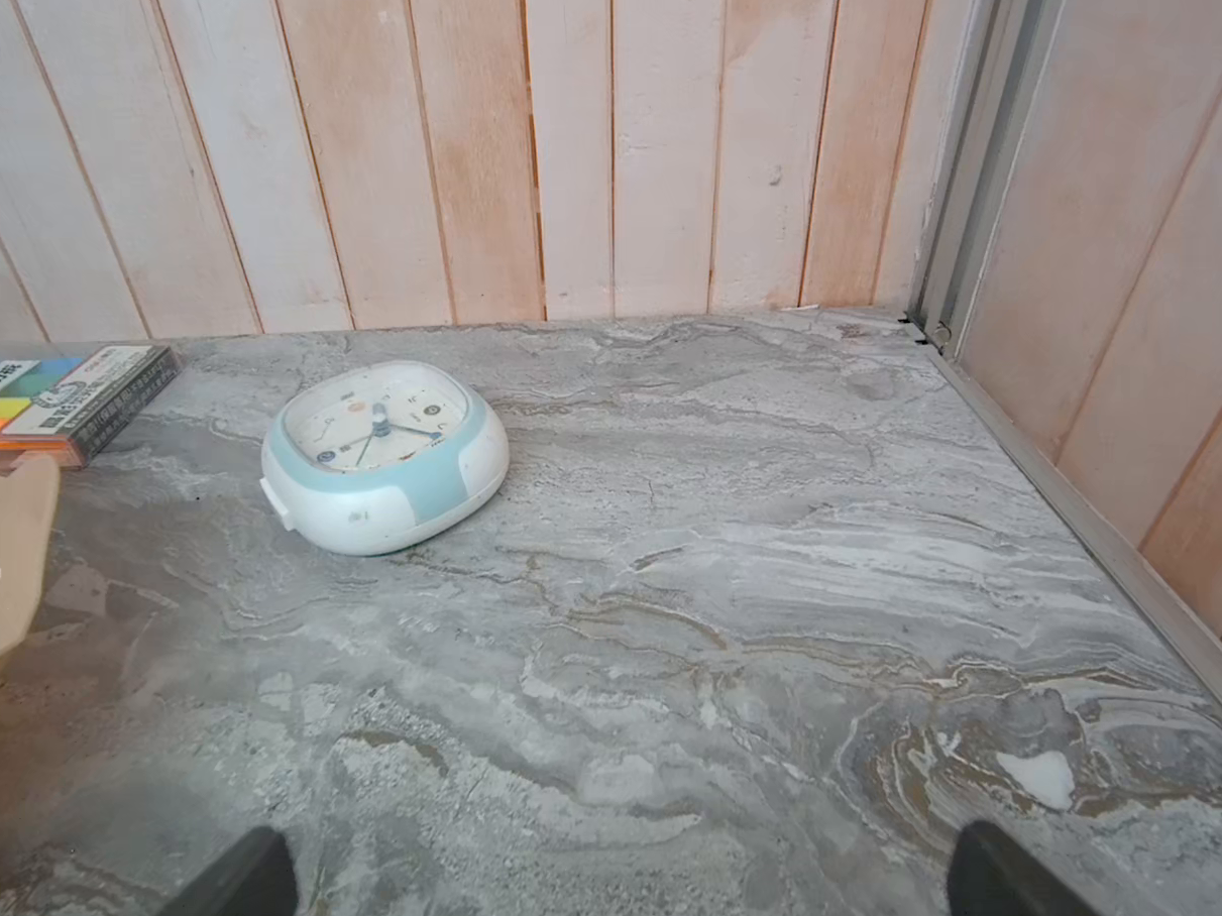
<question>What's the actual width across the white clock seen at (x=383, y=451)? (Unit: cm) No need to be exact.</question>
<answer>10</answer>
